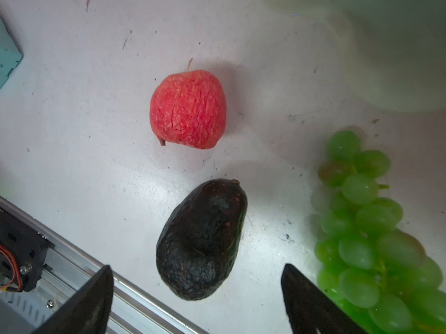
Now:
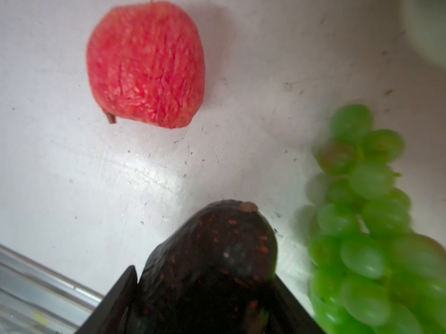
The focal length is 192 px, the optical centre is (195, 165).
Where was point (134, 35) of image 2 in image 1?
[182, 92]
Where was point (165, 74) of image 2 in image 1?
[200, 114]
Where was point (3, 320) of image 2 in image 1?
[59, 305]
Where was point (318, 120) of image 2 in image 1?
[317, 143]
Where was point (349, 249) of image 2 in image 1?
[344, 245]
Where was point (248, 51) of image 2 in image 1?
[258, 94]
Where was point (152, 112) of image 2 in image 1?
[190, 137]
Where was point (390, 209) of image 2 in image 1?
[376, 213]
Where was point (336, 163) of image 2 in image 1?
[332, 176]
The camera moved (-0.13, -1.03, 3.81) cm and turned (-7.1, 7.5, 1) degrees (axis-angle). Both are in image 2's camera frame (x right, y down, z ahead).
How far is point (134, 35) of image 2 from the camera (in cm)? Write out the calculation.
In image 1: (182, 92)
Lens distortion: small, but non-square pixels can throw off triangulation
Depth by eye ~ 7.1 cm
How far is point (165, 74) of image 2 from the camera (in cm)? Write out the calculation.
In image 1: (200, 114)
Lens distortion: small, but non-square pixels can throw off triangulation
Depth by eye ~ 7.5 cm
